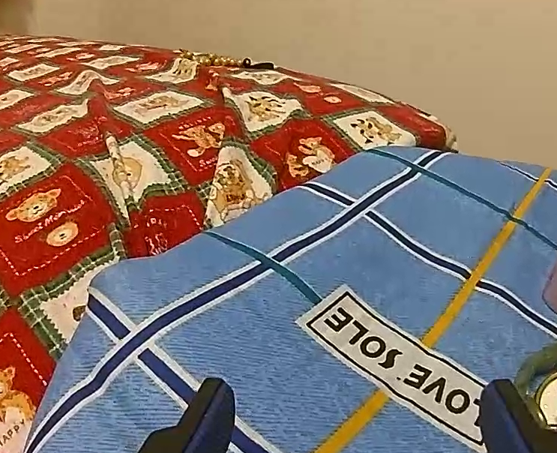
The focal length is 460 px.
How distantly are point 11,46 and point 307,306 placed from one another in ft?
3.463

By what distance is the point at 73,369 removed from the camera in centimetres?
16.5

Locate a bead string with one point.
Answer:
[201, 62]

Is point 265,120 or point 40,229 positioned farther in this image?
point 265,120

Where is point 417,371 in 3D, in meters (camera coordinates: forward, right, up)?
(0.184, 0.059, -0.062)

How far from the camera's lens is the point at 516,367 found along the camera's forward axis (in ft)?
0.614

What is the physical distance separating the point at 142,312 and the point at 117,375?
2.9 cm

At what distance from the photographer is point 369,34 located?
4.433 ft

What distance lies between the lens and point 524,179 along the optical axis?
31.9 centimetres

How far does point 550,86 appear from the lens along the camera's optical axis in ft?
3.608

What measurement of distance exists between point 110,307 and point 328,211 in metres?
0.135

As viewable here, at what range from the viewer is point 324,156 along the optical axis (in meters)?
0.377

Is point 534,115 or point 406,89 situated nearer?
point 534,115

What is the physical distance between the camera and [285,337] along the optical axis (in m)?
0.186

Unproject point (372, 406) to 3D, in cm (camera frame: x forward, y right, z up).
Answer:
(16.6, 3.5, -6.9)

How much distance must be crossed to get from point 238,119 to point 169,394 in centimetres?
26.8

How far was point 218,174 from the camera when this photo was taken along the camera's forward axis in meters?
0.310

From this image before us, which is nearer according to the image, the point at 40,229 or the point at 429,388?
the point at 429,388
